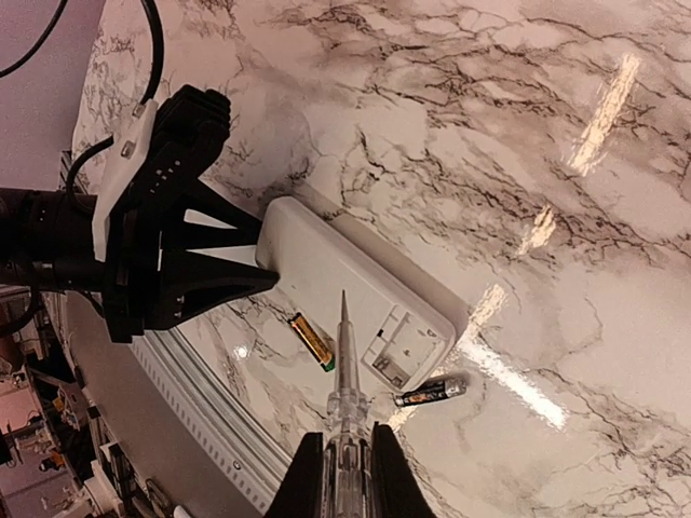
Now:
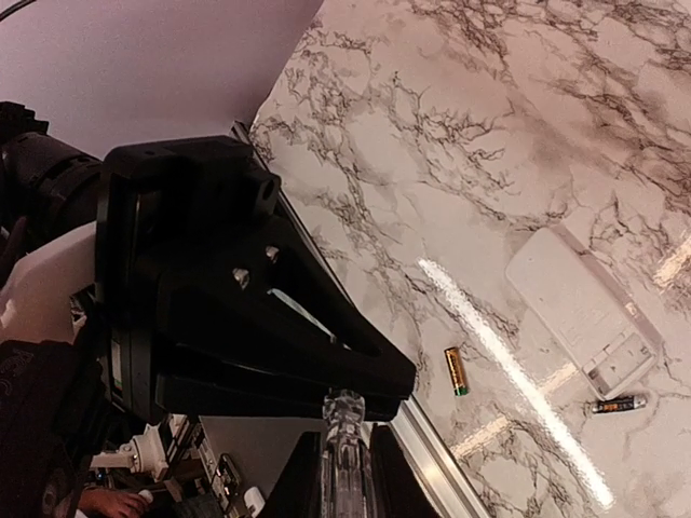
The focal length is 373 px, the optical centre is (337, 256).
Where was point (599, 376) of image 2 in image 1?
[392, 363]
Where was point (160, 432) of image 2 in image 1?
[105, 470]
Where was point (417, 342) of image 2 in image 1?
[221, 346]
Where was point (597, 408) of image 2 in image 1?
[402, 401]
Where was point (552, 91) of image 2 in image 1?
[276, 28]
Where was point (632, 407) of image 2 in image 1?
[445, 396]
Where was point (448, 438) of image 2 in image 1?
[282, 441]
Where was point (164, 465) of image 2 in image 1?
[118, 501]
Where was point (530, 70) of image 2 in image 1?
[254, 14]
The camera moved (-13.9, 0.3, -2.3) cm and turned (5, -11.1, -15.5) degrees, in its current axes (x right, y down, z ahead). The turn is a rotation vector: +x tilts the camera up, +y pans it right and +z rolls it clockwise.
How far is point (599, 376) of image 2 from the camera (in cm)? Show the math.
In image 1: (392, 363)
Lens distortion: too large to triangulate
Depth ≈ 21.3 cm
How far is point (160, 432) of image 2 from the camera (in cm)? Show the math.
In image 1: (105, 470)
Lens distortion: too large to triangulate
Depth ≈ 84.6 cm
